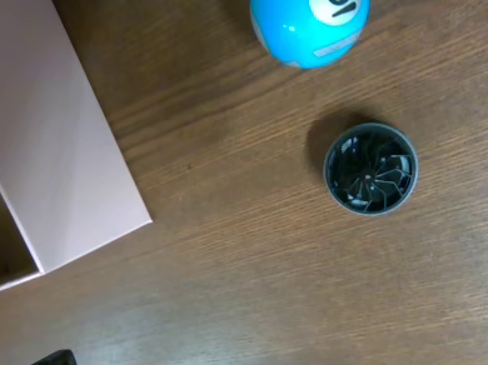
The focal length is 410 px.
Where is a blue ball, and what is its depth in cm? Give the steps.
Position in the image: (308, 30)
Edges: (257, 34), (358, 34)
Apparent span = 358 - 257 = 101 px
Actual span ≈ 5.1 cm
Depth = focal length * actual span / apparent span = 410 * 5.1 / 101 = 20.7 cm
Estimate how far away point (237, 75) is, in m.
0.26
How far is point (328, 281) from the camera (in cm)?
28.6
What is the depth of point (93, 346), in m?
0.37
